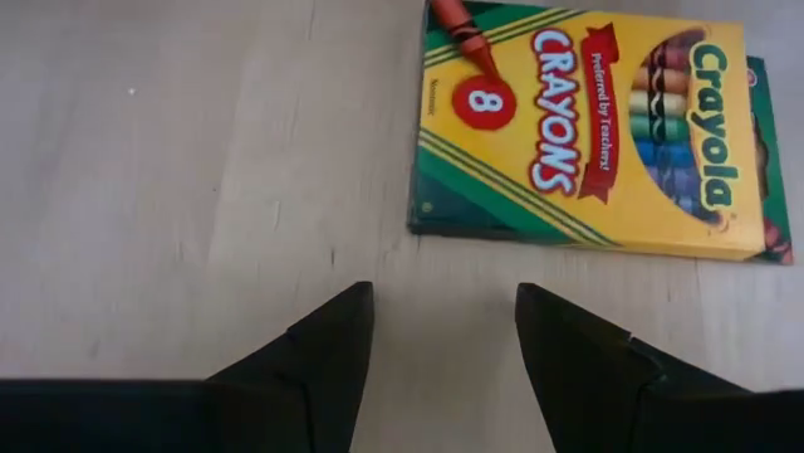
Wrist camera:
Q: Along the gripper's pointing direction, how far is the fingertip plane from the yellow-green crayon box at [591, 120] in m?
A: about 0.021 metres
Q: Give me the side offset to the yellow-green crayon box at [591, 120], measured from the fingertips. I need it in m.
A: right: 0.042 metres
